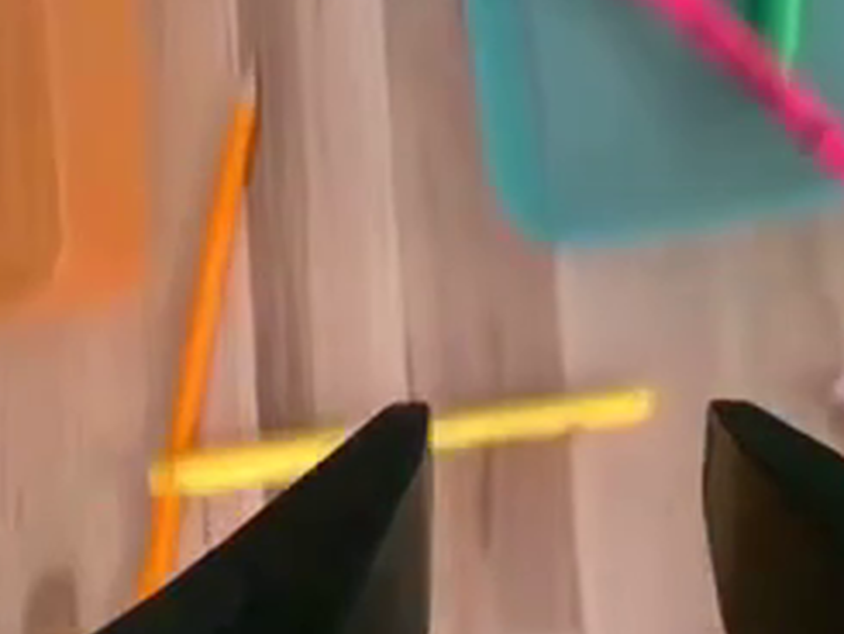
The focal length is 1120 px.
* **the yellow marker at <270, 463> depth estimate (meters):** 0.310
